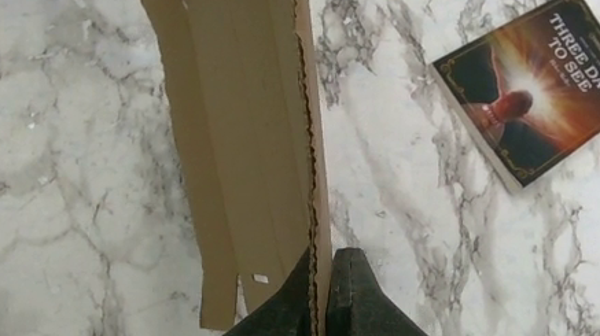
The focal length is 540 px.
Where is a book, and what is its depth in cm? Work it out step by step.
Location: (537, 85)
Edge pixels: (503, 25), (585, 142)
Span in the image = sqrt((585 - 503)^2 + (142 - 25)^2) = 143 px
Actual span: about 14.2 cm
Distance from the camera = focal length * actual span / span in the image = 540 * 14.2 / 143 = 53.6 cm
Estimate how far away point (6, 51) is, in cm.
41.5
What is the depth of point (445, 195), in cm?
49.1
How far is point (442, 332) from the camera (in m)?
0.46
